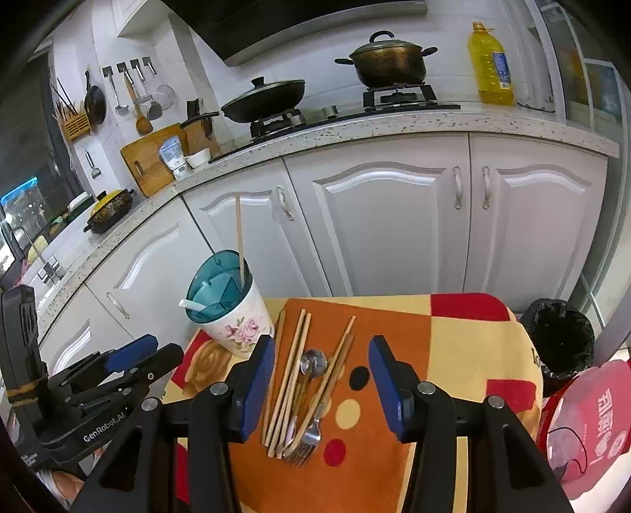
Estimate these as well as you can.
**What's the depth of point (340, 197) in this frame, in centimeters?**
~59 centimeters

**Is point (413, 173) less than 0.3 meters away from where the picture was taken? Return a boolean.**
false

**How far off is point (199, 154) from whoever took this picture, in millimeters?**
~843 millimeters

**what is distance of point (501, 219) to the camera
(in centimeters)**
~46 centimeters

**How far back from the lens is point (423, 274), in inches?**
~26 inches

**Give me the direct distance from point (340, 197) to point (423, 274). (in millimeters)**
~327 millimeters

